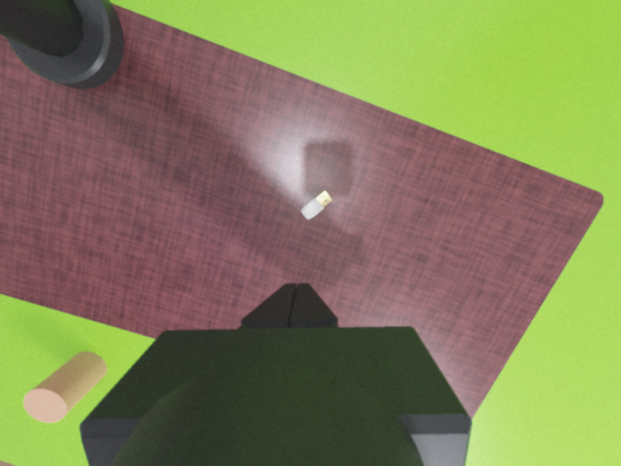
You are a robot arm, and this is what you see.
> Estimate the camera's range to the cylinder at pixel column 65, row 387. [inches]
Looks like 10.6 inches.
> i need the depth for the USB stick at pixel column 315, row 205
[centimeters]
26.6 centimeters.
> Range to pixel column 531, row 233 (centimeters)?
It's 28.1 centimeters away.
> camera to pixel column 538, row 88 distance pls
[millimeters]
248 millimeters from the camera.
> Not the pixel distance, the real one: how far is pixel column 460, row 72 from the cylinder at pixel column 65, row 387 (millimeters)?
About 496 millimeters, straight-line.
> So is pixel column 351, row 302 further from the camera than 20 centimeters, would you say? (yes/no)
yes
